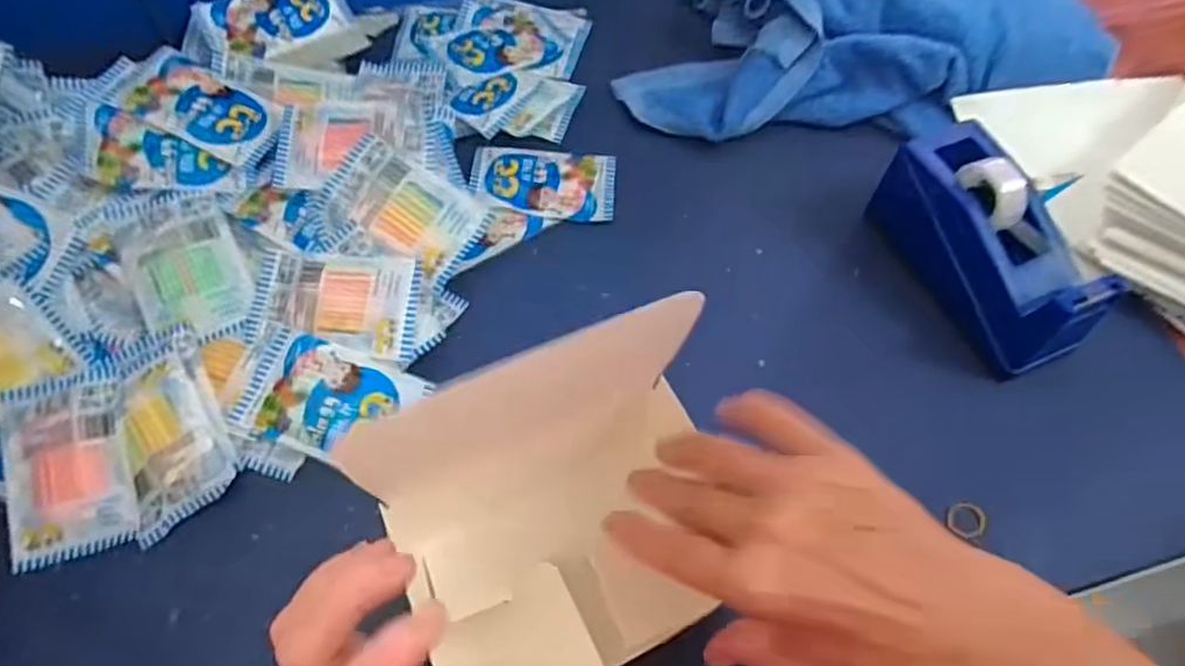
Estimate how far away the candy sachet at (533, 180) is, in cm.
51.2
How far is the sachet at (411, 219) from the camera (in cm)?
46.3
